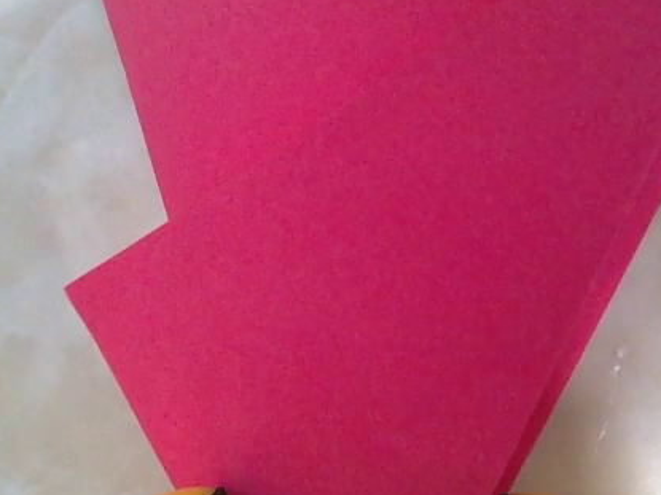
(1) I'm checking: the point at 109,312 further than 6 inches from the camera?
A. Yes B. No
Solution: B
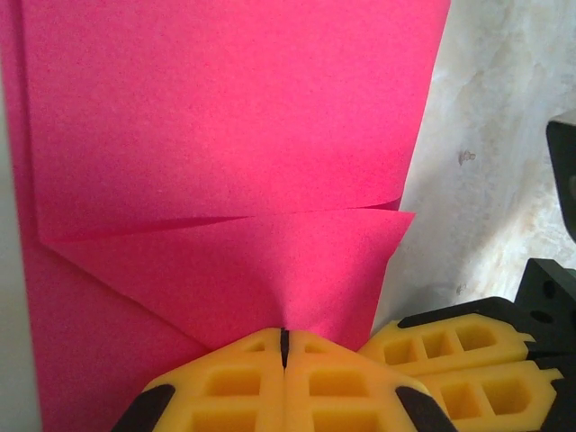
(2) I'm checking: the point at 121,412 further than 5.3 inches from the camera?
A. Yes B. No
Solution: B
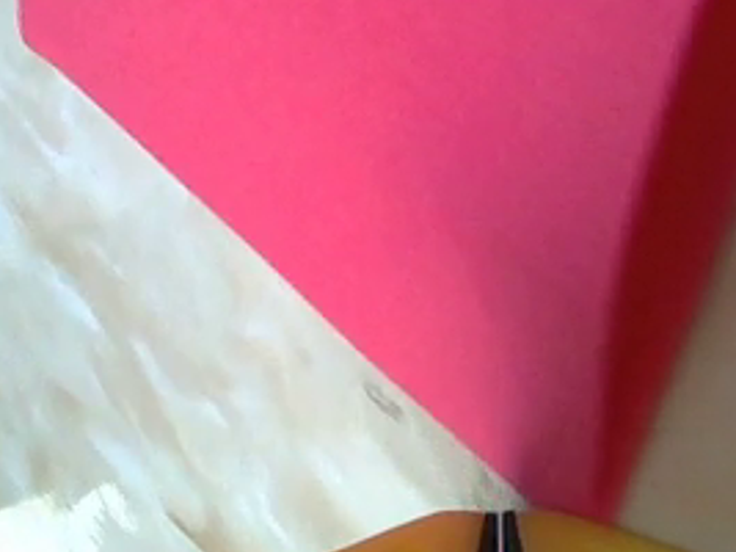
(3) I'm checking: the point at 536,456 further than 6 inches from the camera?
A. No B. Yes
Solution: A
